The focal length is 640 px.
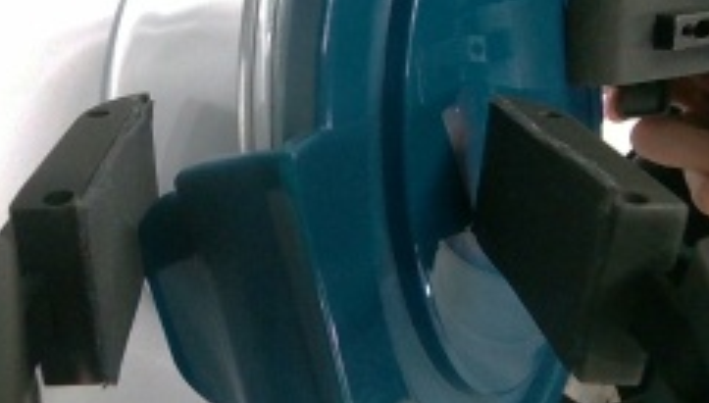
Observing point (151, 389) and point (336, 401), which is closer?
point (336, 401)

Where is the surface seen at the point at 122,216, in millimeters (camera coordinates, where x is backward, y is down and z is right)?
(-86, 2, -32)

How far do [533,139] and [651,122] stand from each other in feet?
0.548

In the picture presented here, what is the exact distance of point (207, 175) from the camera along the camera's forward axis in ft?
0.264

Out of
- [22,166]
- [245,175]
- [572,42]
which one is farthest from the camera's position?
[572,42]

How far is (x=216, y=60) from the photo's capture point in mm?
173

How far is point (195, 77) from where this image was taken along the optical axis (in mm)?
165

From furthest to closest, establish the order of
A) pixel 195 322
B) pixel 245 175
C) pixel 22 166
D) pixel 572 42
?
pixel 572 42
pixel 22 166
pixel 195 322
pixel 245 175

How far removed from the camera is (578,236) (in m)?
0.086

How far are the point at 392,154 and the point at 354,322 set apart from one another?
25mm

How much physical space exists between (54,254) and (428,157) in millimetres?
59

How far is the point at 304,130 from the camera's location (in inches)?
3.38

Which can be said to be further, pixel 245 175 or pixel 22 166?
pixel 22 166

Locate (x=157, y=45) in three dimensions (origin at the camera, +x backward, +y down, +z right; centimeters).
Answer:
(-15.9, -4.0, -5.1)

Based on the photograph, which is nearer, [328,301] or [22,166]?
[328,301]

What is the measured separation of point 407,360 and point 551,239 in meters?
0.030

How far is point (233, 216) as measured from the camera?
0.081 metres

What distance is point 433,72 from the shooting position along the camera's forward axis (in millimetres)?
108

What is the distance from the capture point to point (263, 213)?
79mm

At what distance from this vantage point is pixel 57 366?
77 mm

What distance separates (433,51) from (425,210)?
27mm

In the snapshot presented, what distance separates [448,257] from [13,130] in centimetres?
9.8

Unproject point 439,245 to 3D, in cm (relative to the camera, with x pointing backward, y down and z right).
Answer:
(-11.2, 0.7, 1.4)
